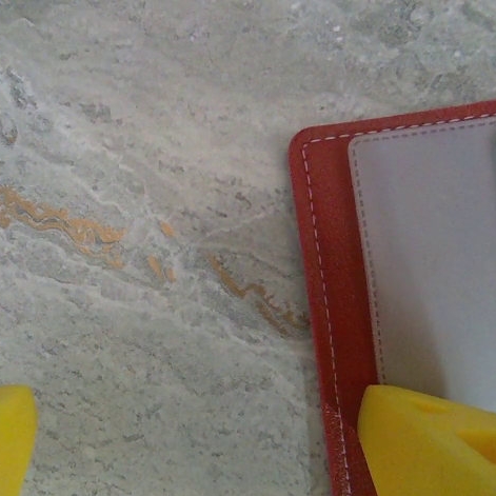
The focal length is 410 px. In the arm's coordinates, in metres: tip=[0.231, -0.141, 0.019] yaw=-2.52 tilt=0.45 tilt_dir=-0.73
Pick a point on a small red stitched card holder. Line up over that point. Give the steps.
Small red stitched card holder: pixel (410, 199)
Where the gripper would land: (200, 397)
Offset right in the image ~ 0.047 m
Offset up in the image ~ 0.047 m
Image right, in the arm's axes = (cos(yaw), sin(yaw)) = (cos(-2.52), sin(-2.52)) = (-0.813, -0.582)
Image up, in the arm's axes = (-sin(yaw), cos(yaw)) = (0.582, -0.813)
Move = offset right * image right + offset up * image up = 0.047 * (-0.813, -0.582) + 0.047 * (0.582, -0.813) = (-0.011, -0.066) m
New position = tip + move = (0.231, -0.141) + (-0.011, -0.066) = (0.220, -0.207) m
Length of the move = sqrt((-0.011)**2 + (-0.066)**2) = 0.067 m
Already lined up (within 0.02 m)? 0.067 >= 0.02, so no
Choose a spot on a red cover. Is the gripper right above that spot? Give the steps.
Red cover: pixel (318, 150)
Where the gripper would land: (200, 397)
Offset right in the image ~ 0.028 m
Offset up in the image ~ 0.059 m
Image right, in the arm's axes = (cos(yaw), sin(yaw)) = (cos(-2.52), sin(-2.52)) = (-0.813, -0.582)
Image up, in the arm's axes = (-sin(yaw), cos(yaw)) = (0.582, -0.813)
Move = offset right * image right + offset up * image up = 0.028 * (-0.813, -0.582) + 0.059 * (0.582, -0.813) = (0.012, -0.064) m
New position = tip + move = (0.231, -0.141) + (0.012, -0.064) = (0.243, -0.205) m
Length of the move = sqrt(0.012**2 + (-0.064)**2) = 0.065 m
Lined up (within 0.02 m)? 0.065 >= 0.02, so no
